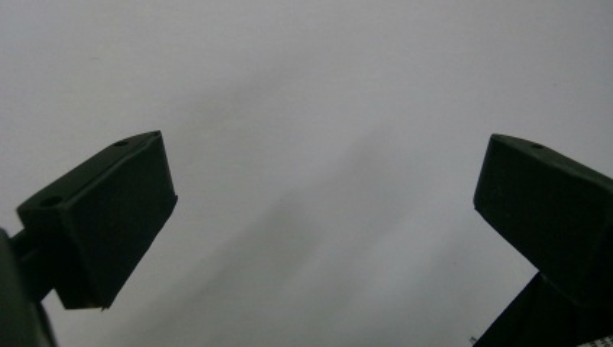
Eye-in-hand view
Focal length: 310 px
How far away from the viewer does pixel (165,133) sit? (in cm) No need to be exact.
=> 16
Estimate how far from the lens pixel (292,135) is. (in cm) No need to be exact.
=> 16
Estimate the distance between the camera and pixel (486,119). (in cm) No need to be exact.
=> 18
please estimate depth for pixel (509,41)
(in cm) No need to be exact.
=> 20
